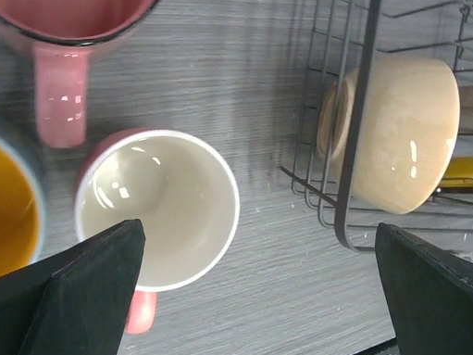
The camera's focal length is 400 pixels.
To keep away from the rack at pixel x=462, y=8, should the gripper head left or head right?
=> left
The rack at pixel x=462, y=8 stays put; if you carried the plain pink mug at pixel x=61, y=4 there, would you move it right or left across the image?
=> right
